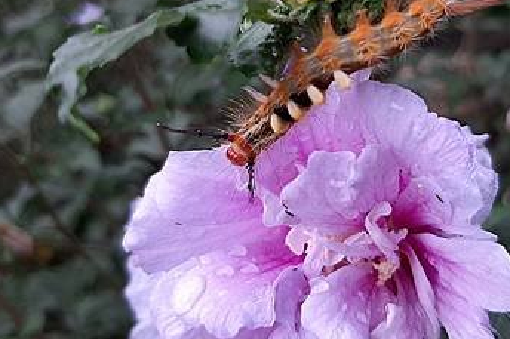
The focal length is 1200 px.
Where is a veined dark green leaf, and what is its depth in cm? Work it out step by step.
Position in the image: (113, 45)
Endpoints: (46, 83), (245, 5)
Size in pixels = sqrt((245 - 46)^2 + (83 - 5)^2) = 214 px
True size ≈ 3.7 cm
Depth = focal length * true size / size in pixels = 1200 * 3.7 / 214 = 20.7 cm
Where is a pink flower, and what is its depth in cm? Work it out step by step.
Position in the image: (325, 247)
Endpoints: (129, 286), (488, 212)
Size in pixels = sqrt((488 - 129)^2 + (286 - 212)^2) = 367 px
True size ≈ 6.0 cm
Depth = focal length * true size / size in pixels = 1200 * 6.0 / 367 = 19.6 cm
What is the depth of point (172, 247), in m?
0.203
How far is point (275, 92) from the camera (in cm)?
19.1
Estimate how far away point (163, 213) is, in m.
0.198
